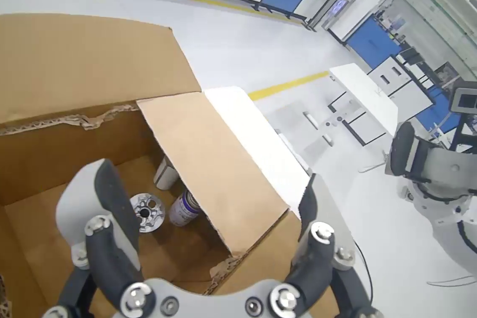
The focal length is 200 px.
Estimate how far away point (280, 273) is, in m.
0.232
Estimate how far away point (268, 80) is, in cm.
227.3
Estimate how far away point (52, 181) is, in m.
0.290
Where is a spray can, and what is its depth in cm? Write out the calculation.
Pixel: (185, 209)
Edge pixels: (174, 201), (192, 219)
Span in the image = sqrt((192 - 174)^2 + (219 - 201)^2) = 25 px
True span ≈ 4.0 cm
Depth = focal length * true span / span in the image = 200 * 4.0 / 25 = 32.0 cm
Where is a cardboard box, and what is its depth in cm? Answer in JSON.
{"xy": [39, 96], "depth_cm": 19.9}
